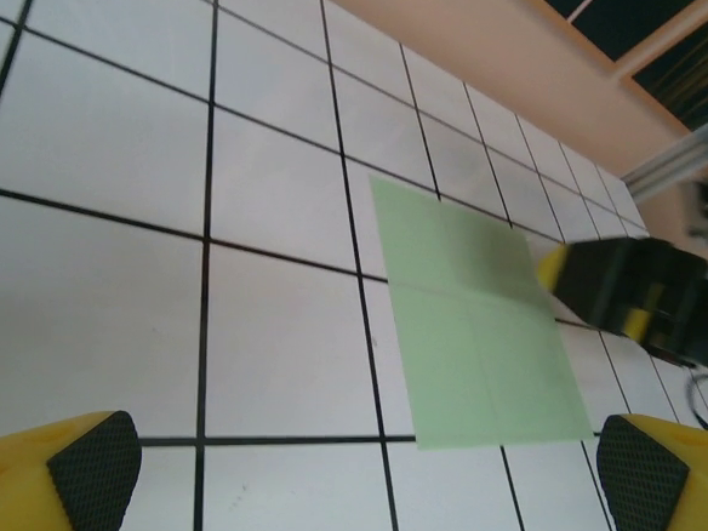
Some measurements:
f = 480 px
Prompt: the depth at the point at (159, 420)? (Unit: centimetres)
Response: Roughly 20 centimetres from the viewpoint.

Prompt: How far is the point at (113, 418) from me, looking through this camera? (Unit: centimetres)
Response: Maybe 9 centimetres.

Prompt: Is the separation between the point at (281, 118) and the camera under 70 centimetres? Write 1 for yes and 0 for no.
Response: 1

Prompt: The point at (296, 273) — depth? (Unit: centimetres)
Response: About 28 centimetres.

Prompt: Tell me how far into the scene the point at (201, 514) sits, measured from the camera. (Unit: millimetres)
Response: It's roughly 190 millimetres from the lens.

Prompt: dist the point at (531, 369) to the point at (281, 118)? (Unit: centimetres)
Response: That's roughly 27 centimetres.

